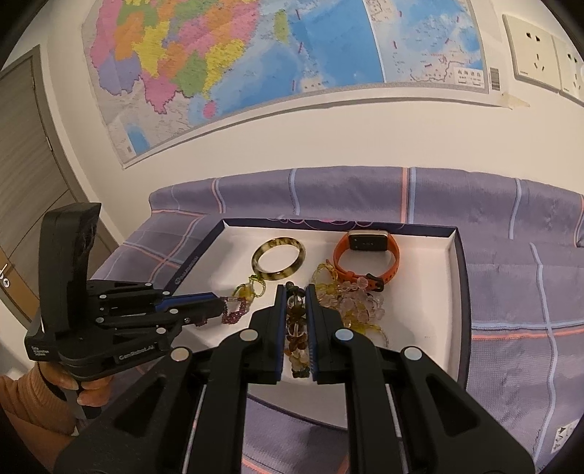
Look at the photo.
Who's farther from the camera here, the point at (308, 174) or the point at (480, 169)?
The point at (308, 174)
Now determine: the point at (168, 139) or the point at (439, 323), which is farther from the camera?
The point at (168, 139)
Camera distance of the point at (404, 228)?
206mm
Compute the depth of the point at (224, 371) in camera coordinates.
54mm
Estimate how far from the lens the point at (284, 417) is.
128mm
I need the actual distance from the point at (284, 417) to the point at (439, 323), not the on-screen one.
145mm
